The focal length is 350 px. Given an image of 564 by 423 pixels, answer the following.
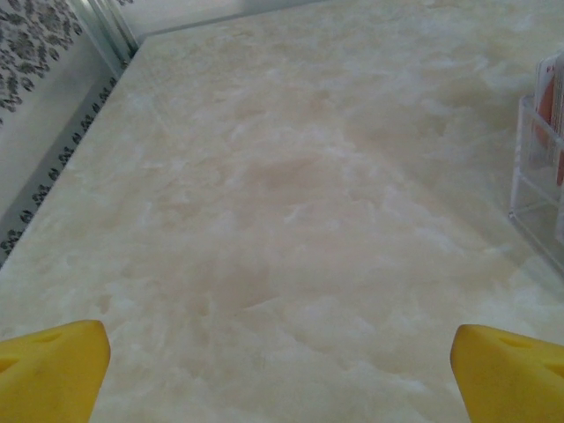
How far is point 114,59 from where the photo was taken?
1.584 feet

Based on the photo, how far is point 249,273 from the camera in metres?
0.211

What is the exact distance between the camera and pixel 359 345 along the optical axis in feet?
0.562

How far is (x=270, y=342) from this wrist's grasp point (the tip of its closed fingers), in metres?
0.096

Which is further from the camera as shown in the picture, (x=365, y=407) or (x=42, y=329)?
(x=42, y=329)

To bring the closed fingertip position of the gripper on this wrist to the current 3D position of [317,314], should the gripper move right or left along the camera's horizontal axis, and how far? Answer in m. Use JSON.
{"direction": "right", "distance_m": 0.021}

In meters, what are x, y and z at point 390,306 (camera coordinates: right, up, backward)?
(0.060, -0.048, -0.179)

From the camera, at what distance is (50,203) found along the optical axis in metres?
0.300

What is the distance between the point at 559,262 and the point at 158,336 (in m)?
0.216

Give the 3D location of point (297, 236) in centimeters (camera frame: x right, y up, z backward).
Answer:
(1.3, -1.4, -21.8)

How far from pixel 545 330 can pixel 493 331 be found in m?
0.102

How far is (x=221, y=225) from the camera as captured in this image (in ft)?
0.784

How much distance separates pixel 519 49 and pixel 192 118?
0.279m

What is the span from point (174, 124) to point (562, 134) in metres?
0.287

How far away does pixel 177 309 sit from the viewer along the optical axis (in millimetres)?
209

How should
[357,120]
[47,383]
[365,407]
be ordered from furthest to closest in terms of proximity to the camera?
[357,120] → [365,407] → [47,383]

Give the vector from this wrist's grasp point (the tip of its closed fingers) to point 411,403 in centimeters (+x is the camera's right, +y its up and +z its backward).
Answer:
(5.9, -4.9, -5.8)

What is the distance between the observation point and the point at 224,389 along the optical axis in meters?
0.175

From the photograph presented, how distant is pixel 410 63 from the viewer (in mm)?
294

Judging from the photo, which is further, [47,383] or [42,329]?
[42,329]

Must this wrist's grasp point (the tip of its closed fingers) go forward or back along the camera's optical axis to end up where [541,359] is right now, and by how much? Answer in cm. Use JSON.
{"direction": "back", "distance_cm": 2.3}

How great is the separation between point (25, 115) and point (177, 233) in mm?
258

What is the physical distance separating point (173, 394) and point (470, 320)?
0.154 meters

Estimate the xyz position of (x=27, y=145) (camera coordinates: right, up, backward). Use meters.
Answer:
(-0.264, 0.073, -0.365)

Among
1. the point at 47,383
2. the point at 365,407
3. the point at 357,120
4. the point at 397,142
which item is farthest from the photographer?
the point at 357,120

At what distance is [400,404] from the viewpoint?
0.153m

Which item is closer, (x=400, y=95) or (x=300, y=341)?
(x=300, y=341)
